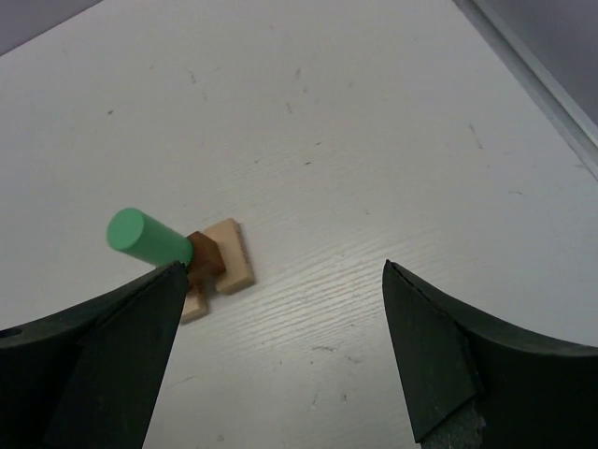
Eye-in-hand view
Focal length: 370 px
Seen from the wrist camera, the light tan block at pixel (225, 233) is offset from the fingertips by 6 centimetres to the left.
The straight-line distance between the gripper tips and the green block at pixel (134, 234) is 13 centimetres.
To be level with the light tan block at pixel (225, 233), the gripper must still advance 11 centimetres.
